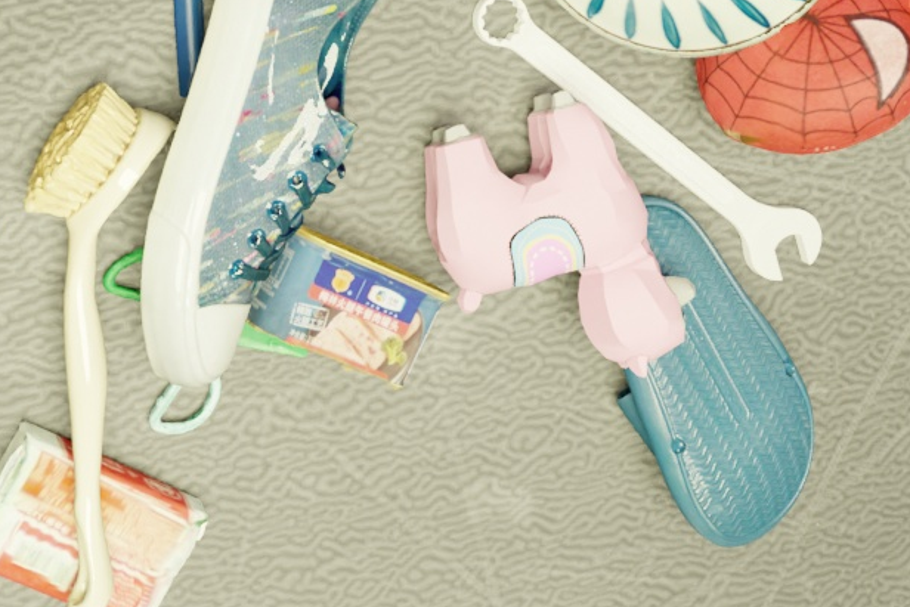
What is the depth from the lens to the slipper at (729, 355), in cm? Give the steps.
Edge pixels: (643, 199), (804, 479)
Actual span across the line of sight ≈ 18.9 cm
Span in the image = √((804 - 643)² + (479 - 199)²) = 323 px
Focal length ≈ 1360 px
Depth = focal length × actual span / span in the image = 1360 × 18.9 / 323 = 79.6 cm
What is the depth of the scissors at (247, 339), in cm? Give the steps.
Edge pixels: (109, 264), (211, 415)
Actual span across the line of sight ≈ 9.9 cm
Span in the image = √((211 - 109)² + (415 - 264)²) = 182 px
Depth = focal length × actual span / span in the image = 1360 × 9.9 / 182 = 74.0 cm
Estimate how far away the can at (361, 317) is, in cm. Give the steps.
Edge pixels: (261, 282), (418, 353)
Actual span across the line of sight ≈ 9.2 cm
Span in the image = √((418 - 261)² + (353 - 282)²) = 172 px
Depth = focal length × actual span / span in the image = 1360 × 9.2 / 172 = 72.7 cm
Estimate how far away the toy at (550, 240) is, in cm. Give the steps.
Edge pixels: (539, 95), (644, 376)
Actual span across the line of sight ≈ 16.0 cm
Span in the image = √((644 - 539)² + (376 - 95)²) = 300 px
Depth = focal length × actual span / span in the image = 1360 × 16.0 / 300 = 72.5 cm
